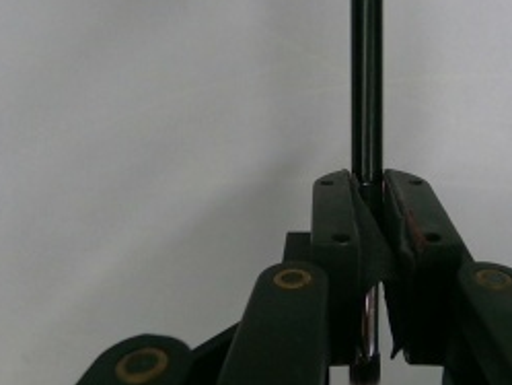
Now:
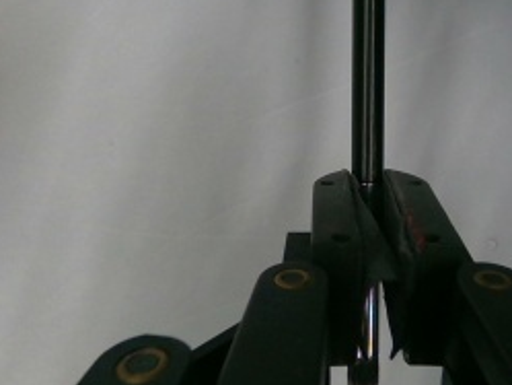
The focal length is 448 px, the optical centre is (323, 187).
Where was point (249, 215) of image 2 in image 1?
[445, 95]
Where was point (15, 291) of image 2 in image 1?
[133, 69]
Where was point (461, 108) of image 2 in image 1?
out of view
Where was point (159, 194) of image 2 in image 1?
hidden
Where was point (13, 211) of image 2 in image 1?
out of view
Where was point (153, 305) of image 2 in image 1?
[292, 151]
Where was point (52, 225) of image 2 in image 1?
[218, 13]
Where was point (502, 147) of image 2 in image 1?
out of view
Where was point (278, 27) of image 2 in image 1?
out of view
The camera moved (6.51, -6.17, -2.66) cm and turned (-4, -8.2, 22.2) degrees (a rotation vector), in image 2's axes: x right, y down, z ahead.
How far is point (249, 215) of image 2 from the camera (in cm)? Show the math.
Match in image 1: (445, 95)
Lens distortion: small
Corrected for the turn = (445, 95) rotated by (4, 8.2, -22.2) degrees = (465, 3)
Disparity in x = 465 - 249 = 216 px
Pixels from centre = 465 - 323 = 142 px
Depth = (focal length * move right - pixels from centre * move ahead) / disparity = (448 * 6.51 - 142 * (-2.66)) / 216 = (2916.48 - (-377.72)) / 216 = 3294.2 / 216 = 15.3 cm
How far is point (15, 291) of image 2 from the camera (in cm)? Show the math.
Match in image 1: (133, 69)
Lens distortion: small
Corrected for the turn = (133, 69) rotated by (4, 8.2, -22.2) degrees = (167, 109)
Disparity in y = 109 - 291 = -182 px
Pixels from centre = 109 - 187 = -78 px
Depth = (focal length * move down - pixels from centre * move ahead) / disparity = (448 * (-6.17) - (-78) * (-2.66)) / (-182) = (-2764.16 - 207.48) / (-182) = -2971.64 / (-182) = 16.3 cm
